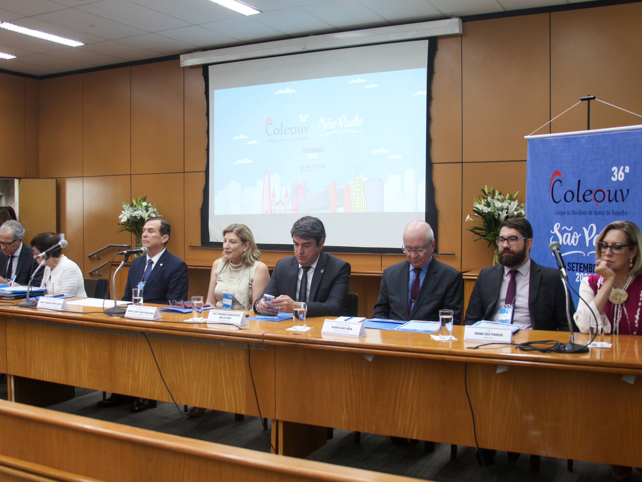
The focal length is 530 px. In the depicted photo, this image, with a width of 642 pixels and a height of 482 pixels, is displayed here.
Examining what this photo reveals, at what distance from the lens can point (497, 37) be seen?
16.6ft

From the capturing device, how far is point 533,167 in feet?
13.4

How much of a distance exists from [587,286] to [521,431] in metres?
1.01

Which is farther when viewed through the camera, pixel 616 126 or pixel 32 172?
pixel 32 172

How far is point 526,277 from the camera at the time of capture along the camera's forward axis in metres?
2.97

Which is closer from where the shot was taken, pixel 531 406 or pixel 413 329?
pixel 531 406

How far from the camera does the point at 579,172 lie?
12.7 ft

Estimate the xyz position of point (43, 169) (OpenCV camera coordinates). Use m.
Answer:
(-4.13, -1.07, 7.93)

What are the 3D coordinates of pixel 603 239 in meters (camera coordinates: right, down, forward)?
(1.40, -0.01, 2.57)

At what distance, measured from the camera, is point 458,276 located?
3086mm

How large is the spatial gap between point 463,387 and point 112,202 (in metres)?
6.34

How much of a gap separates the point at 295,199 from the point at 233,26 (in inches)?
77.5

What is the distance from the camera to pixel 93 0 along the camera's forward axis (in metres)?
5.02

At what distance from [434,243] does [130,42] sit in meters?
4.29

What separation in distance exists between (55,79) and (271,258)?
4437mm

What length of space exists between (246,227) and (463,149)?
2638 millimetres

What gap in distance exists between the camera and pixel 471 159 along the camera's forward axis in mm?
5205

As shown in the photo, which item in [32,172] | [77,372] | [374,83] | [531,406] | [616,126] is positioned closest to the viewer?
[531,406]

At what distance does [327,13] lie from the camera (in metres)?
5.24

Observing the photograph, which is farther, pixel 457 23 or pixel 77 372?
pixel 457 23

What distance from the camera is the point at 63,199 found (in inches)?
305

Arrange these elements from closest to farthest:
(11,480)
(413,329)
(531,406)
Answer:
(11,480)
(531,406)
(413,329)

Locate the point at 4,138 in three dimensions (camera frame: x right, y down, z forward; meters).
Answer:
(-4.45, -1.44, 7.51)
